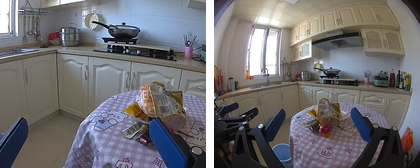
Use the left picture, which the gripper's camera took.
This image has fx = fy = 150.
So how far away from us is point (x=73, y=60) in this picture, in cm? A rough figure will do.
It's roughly 145 cm from the lens.
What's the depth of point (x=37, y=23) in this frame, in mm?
It's 1810 mm away.
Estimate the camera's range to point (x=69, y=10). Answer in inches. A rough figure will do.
77 in.
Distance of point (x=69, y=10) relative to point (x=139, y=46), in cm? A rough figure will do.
Around 130 cm, point to point.
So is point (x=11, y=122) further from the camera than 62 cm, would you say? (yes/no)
Yes
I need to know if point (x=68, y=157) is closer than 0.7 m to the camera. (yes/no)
Yes
